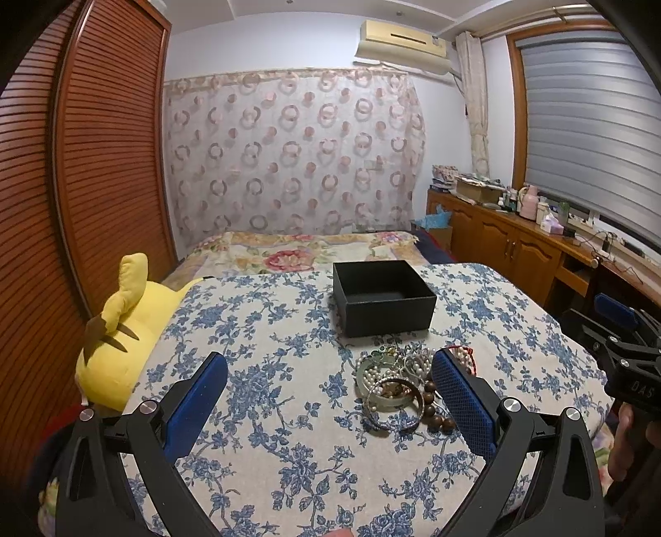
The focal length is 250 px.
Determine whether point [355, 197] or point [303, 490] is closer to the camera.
point [303, 490]

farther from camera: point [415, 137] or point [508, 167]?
point [415, 137]

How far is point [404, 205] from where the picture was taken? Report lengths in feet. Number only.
7.4

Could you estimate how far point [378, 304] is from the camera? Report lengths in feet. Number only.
1.0

